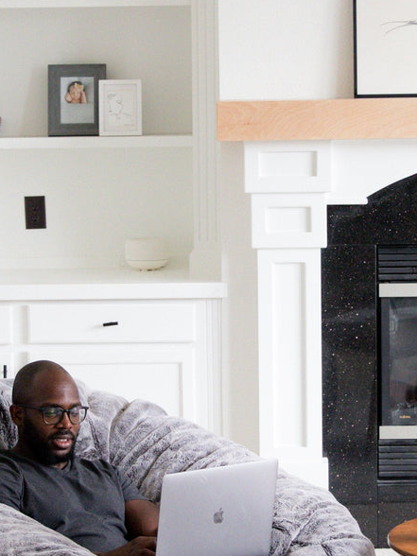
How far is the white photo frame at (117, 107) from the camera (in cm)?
446.1
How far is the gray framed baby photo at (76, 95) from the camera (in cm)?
453.1
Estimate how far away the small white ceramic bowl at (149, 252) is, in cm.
443.0
